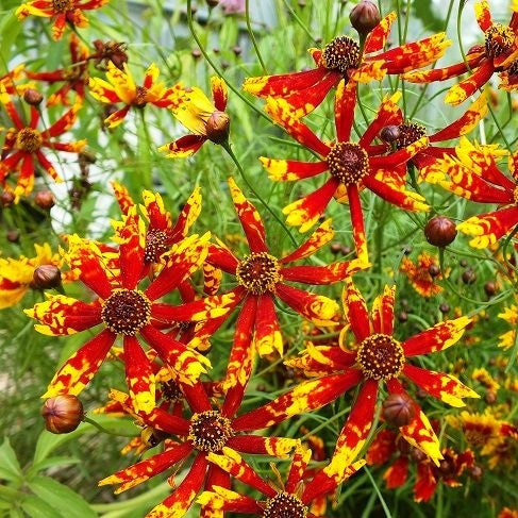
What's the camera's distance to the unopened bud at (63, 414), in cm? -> Estimated at 21.7cm.
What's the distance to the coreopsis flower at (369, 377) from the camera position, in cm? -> I'd estimate 23.4cm.
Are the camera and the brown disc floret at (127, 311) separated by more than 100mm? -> yep
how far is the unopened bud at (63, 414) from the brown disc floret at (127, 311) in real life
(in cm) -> Roughly 2.6cm.
